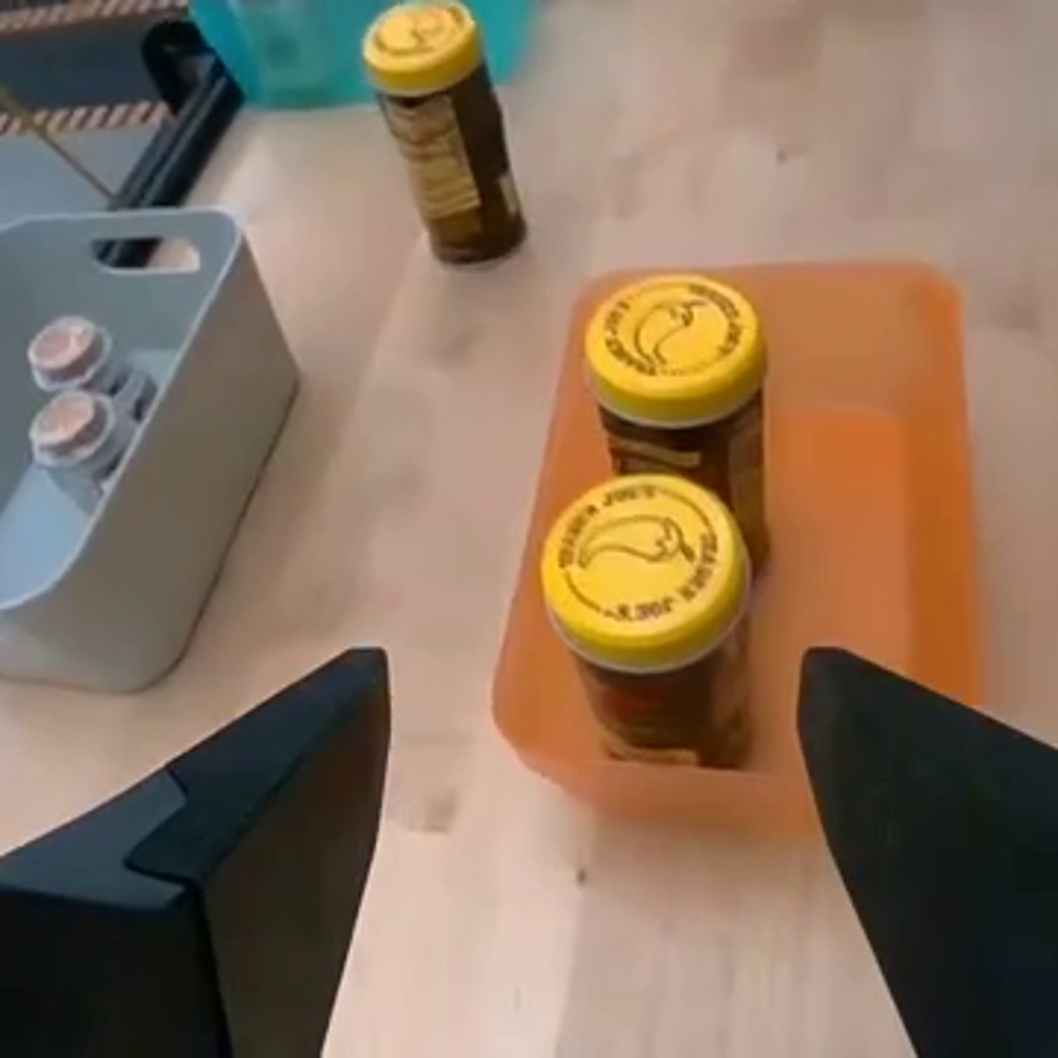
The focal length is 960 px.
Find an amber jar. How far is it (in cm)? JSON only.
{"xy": [424, 60], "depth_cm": 38.0}
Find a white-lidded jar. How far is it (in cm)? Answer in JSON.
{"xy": [77, 427], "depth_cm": 37.3}
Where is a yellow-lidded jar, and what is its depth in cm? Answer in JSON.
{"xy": [642, 556], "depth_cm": 22.6}
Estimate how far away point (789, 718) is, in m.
0.308
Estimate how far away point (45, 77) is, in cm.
255.2
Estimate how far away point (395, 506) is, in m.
0.394
